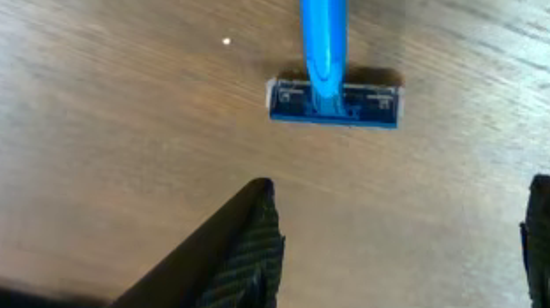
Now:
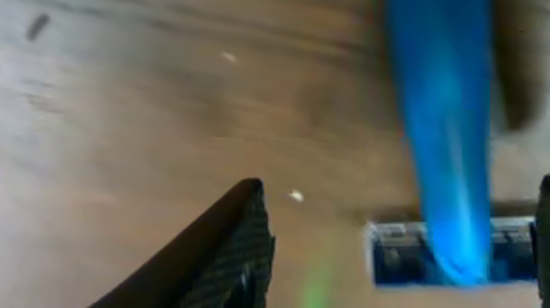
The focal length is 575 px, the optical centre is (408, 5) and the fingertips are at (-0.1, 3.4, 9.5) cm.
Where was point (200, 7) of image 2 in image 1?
out of view
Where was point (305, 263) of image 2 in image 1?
[224, 98]
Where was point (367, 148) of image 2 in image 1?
[277, 2]
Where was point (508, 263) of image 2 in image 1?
[361, 108]
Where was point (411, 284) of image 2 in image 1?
[295, 117]
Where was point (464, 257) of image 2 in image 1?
[329, 87]
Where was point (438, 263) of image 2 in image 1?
[312, 100]
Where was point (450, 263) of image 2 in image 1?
[317, 95]
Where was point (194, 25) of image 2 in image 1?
out of view
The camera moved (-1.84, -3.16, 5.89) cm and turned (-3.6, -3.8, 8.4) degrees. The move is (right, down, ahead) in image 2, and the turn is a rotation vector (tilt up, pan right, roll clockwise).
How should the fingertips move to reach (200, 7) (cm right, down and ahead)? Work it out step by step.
Same point in image 1: out of view, so can't triangulate
Estimated depth ≈ 7.6 cm
Right of the camera = (x − centre x) × depth ÷ focal length = (200 − 408) × 7.6 ÷ 575 = -2.7 cm
Down from the camera = (y − centre y) × depth ÷ focal length = (7 − 5) × 7.6 ÷ 575 = 0.0 cm
From the fingertips = (right, down, depth) − fingertips = (-2.7, 0.0, 7.6) − (-0.1, 3.4, 9.5) = (-2.6, -3.4, -1.9) cm
Between the fingers? no
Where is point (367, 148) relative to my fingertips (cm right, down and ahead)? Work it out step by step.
Same point in image 1: (277, 2)
Lens distortion: small
Corrected for the turn = (277, 2) rotated by (3.6, 3.8, -8.4) degrees = (315, -18)
Shift in y = -18 − 148 = -166 px
Pixels from centre = -18 − 5 = -23 px
Depth = (focal length × move down − pixels from centre × move ahead) ÷ shift = (575 × (-3.16) − (-23) × 5.89) ÷ (-166) = (-1817 − (-135.47)) ÷ (-166) = -1681.53 ÷ (-166) = 10.1 cm
Right of the camera = (x − centre x) × depth ÷ focal length = (367 − 408) × 10.1 ÷ 575 = -0.7 cm
Down from the camera = (y − centre y) × depth ÷ focal length = (148 − 5) × 10.1 ÷ 575 = 2.5 cm
From the fingertips = (right, down, depth) − fingertips = (-0.7, 2.5, 10.1) − (-0.1, 3.4, 9.5) = (-0.6, -0.9, 0.6) cm
Between the fingers? maybe
